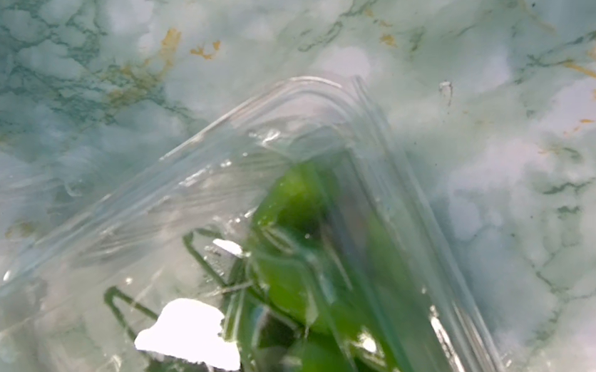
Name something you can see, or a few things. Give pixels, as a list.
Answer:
- peppers (313, 288)

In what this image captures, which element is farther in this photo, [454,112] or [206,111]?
[206,111]

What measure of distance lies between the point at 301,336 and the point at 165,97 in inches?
3.99

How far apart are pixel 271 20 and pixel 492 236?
10.3 centimetres

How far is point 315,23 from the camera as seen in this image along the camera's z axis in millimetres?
163

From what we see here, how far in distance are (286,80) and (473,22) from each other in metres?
0.067

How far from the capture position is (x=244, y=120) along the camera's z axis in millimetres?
182

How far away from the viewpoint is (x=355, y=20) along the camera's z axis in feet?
0.512

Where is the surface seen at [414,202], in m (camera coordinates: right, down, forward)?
(0.040, 0.005, 0.158)

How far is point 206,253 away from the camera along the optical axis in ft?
0.648

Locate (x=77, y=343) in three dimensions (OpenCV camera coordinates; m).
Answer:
(-0.093, 0.063, 0.238)

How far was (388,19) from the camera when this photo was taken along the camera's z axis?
5.94 inches

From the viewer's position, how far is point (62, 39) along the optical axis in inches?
8.41

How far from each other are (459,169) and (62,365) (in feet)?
0.646

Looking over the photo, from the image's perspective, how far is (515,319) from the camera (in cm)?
14.9

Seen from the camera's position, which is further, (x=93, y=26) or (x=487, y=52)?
(x=93, y=26)

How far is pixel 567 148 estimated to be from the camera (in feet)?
0.436
